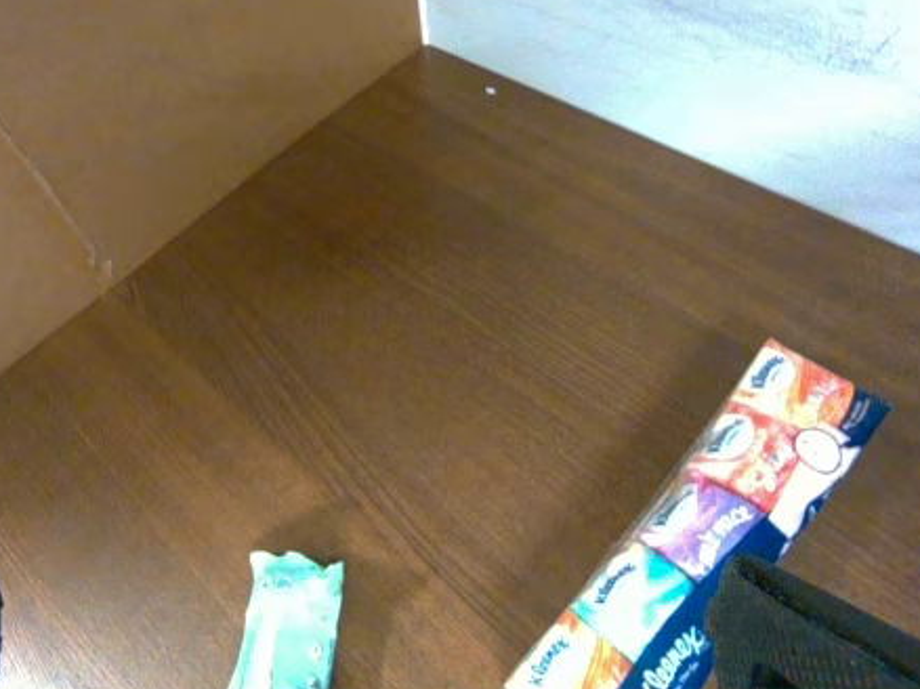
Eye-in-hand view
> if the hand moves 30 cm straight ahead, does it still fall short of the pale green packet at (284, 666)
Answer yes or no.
no
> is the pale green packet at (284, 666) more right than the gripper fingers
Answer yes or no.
no
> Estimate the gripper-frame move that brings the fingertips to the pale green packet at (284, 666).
5.4 cm left, then 25.3 cm down, then 19.5 cm forward
